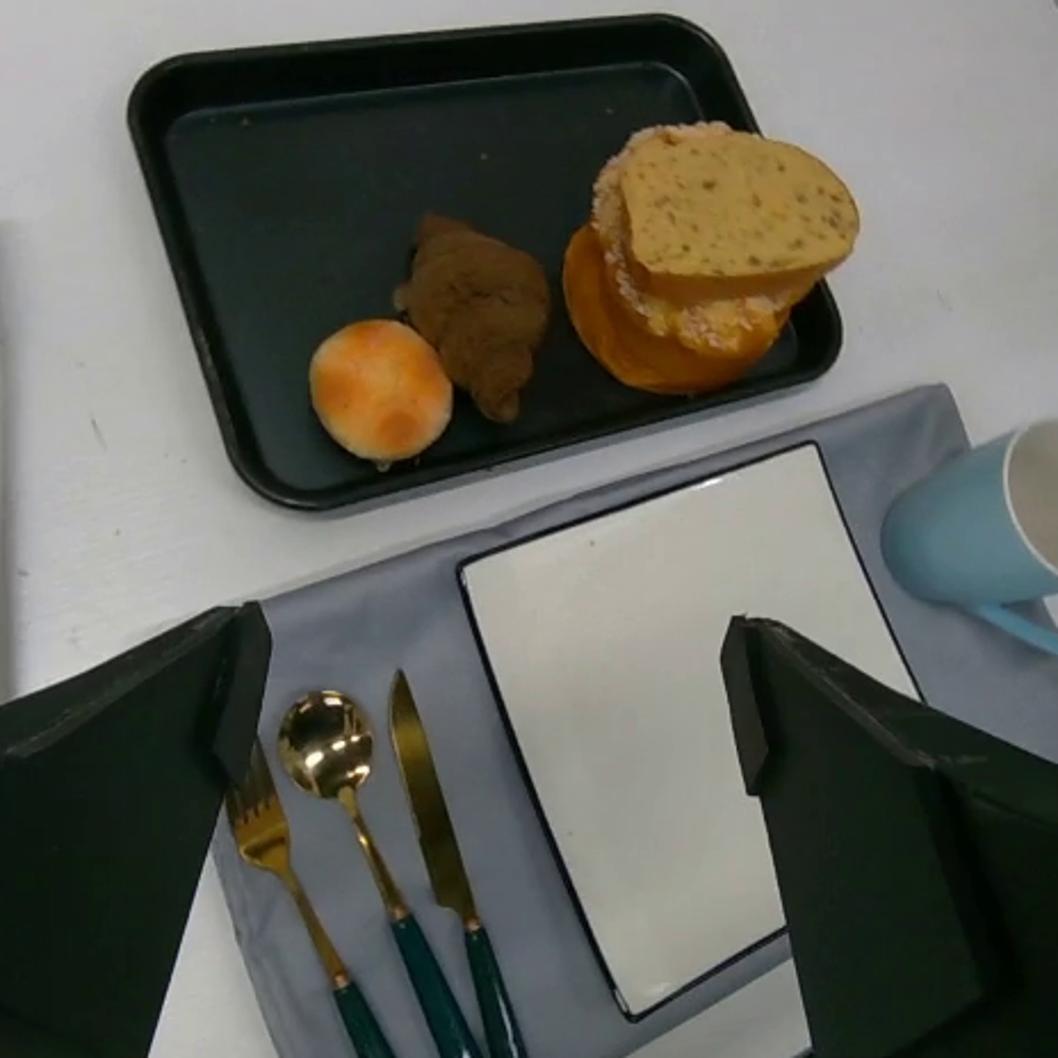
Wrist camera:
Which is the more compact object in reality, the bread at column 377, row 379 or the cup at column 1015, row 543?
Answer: the bread
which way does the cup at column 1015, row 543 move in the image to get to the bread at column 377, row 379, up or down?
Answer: up
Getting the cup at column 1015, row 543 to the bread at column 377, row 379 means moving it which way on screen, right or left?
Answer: left
